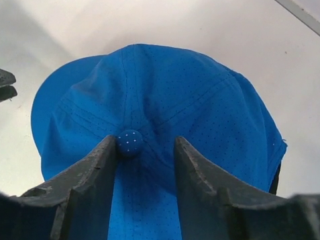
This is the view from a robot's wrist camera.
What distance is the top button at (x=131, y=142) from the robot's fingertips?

0.008 metres.

